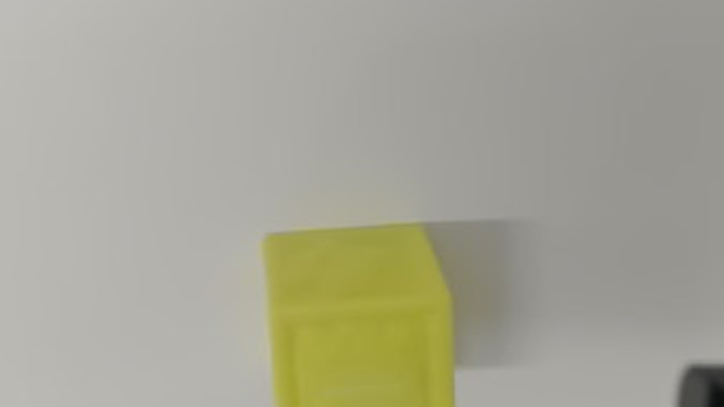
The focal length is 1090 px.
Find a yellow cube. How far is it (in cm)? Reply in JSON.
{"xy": [360, 319], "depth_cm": 32.0}
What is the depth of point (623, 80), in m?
0.35
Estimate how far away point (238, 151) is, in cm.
35.8
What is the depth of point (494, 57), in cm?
34.8
